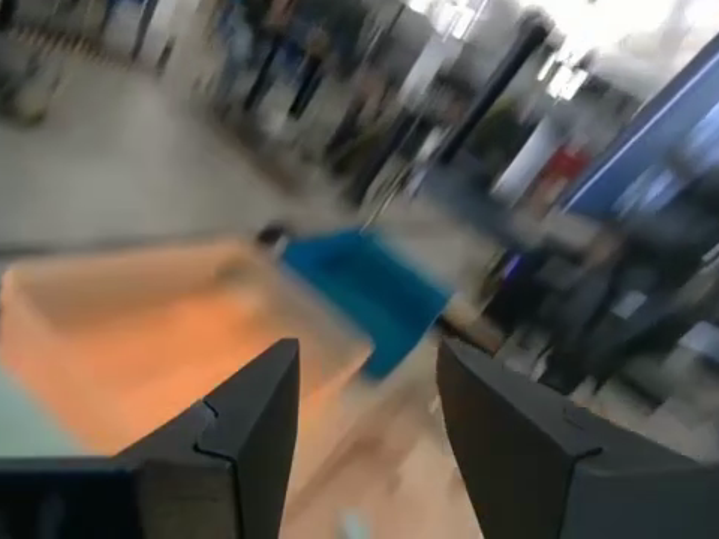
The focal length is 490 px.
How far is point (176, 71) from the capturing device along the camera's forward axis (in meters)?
4.816

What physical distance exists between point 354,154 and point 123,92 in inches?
83.05

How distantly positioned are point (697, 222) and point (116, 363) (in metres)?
0.496

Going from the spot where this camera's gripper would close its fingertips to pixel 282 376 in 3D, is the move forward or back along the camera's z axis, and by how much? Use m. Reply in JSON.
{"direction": "back", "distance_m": 0.026}

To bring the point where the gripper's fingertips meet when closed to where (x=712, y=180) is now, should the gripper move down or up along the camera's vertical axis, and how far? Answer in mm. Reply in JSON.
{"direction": "up", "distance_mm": 95}

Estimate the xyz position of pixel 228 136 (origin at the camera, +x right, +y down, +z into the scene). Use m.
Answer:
(-1.125, -1.130, 4.077)

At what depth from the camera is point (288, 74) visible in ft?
15.502

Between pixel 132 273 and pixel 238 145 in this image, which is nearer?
pixel 132 273

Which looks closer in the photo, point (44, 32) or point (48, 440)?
point (48, 440)

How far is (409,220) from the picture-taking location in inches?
183.46

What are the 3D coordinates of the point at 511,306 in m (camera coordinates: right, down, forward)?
(0.332, 0.081, 1.095)

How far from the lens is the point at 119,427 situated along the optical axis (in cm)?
25.0

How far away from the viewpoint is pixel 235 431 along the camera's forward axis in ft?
0.208

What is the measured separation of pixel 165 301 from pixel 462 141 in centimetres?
92.8

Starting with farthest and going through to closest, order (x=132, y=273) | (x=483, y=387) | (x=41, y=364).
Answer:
(x=132, y=273) > (x=41, y=364) > (x=483, y=387)

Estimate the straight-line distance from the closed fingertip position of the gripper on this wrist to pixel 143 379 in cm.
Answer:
31.3

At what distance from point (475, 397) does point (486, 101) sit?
1.171 metres

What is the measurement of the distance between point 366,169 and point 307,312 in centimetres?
395.2

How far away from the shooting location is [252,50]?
458.3 cm

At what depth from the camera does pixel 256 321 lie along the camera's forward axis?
1.657ft

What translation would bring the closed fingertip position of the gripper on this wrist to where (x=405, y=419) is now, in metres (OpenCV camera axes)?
(0.045, 0.140, 0.409)

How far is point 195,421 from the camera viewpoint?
66mm

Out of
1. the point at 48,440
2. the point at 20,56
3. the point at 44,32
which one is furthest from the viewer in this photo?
the point at 44,32

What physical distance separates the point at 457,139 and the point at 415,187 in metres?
0.150

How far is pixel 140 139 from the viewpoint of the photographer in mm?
3039

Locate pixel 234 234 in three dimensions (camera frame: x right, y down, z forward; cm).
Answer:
(-71.3, -19.9, 271.0)

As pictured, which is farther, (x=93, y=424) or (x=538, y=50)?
(x=538, y=50)
